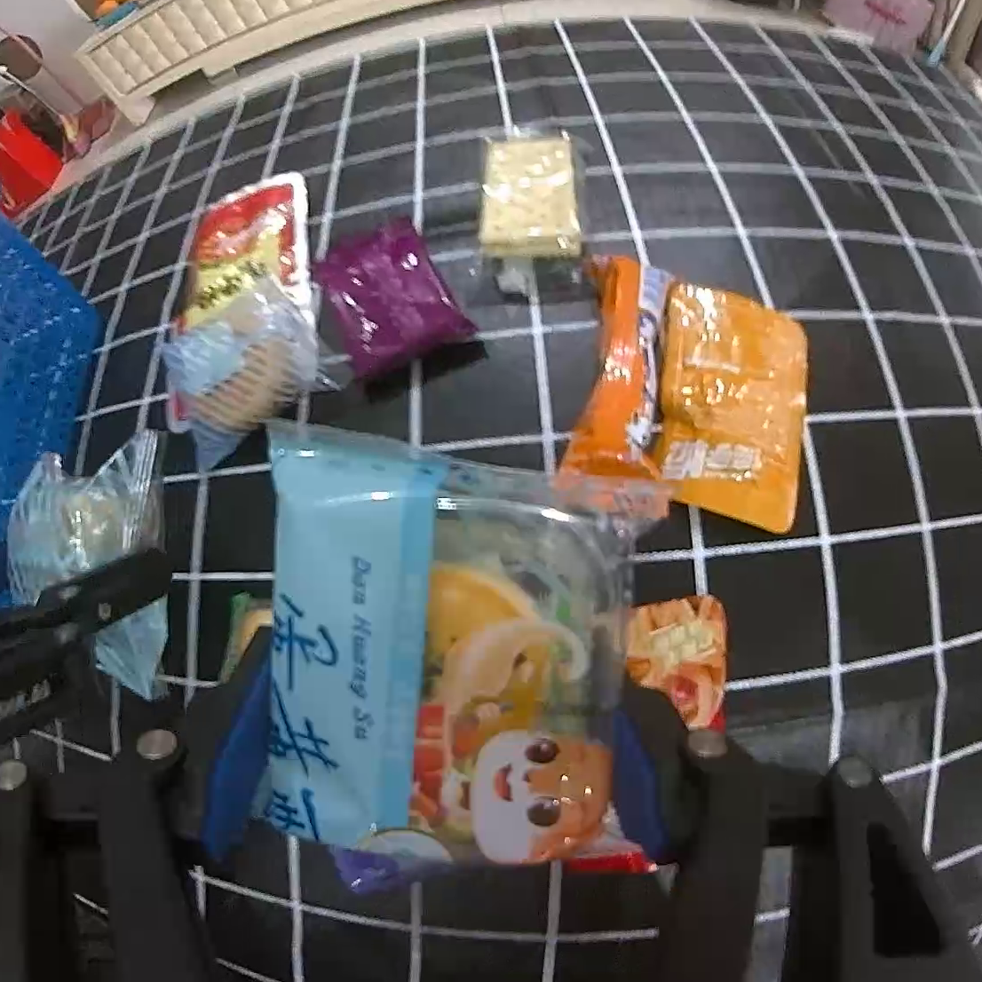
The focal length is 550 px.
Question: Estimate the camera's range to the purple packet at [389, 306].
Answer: About 8.8 in

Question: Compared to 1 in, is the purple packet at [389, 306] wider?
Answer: Yes

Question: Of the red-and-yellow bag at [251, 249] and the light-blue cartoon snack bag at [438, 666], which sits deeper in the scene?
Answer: The red-and-yellow bag

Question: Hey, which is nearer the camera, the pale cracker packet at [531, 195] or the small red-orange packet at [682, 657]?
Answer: The small red-orange packet

